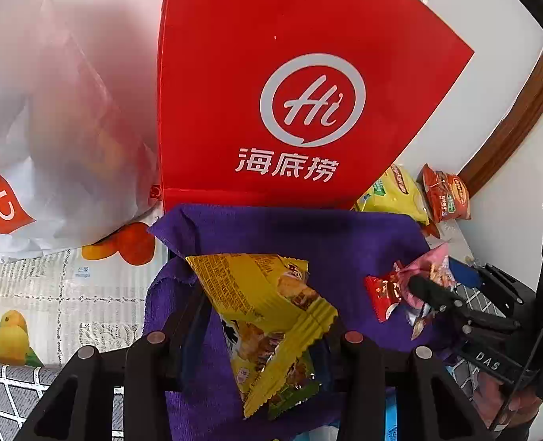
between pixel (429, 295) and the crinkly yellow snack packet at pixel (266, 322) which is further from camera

pixel (429, 295)

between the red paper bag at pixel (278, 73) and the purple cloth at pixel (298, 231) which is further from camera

the purple cloth

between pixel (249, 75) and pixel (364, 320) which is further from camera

pixel (364, 320)

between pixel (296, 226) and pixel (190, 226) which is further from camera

pixel (296, 226)

